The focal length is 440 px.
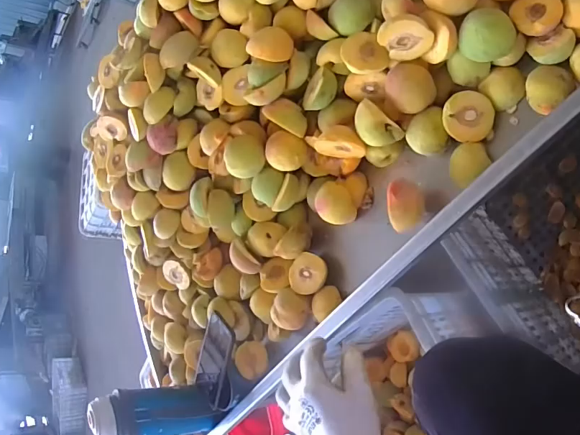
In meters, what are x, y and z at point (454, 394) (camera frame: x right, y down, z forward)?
(0.174, 0.198, 0.440)

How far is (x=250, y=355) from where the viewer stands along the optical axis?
0.736m

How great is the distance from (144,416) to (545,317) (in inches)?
28.50

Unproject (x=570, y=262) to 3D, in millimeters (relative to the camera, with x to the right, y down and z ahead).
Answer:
(508, 81, 690)

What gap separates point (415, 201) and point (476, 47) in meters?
0.189

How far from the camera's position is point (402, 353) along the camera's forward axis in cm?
84.7

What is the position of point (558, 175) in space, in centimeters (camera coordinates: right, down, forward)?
(51.0, -9.0, 73.7)

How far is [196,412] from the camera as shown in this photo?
0.730 m

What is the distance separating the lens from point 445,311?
2.532ft

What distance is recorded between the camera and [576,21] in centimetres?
37.1

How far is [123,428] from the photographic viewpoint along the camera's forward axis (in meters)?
0.688

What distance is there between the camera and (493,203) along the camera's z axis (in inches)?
33.83

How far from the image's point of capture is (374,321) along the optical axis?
31.31 inches

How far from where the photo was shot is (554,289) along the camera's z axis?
27.65 inches
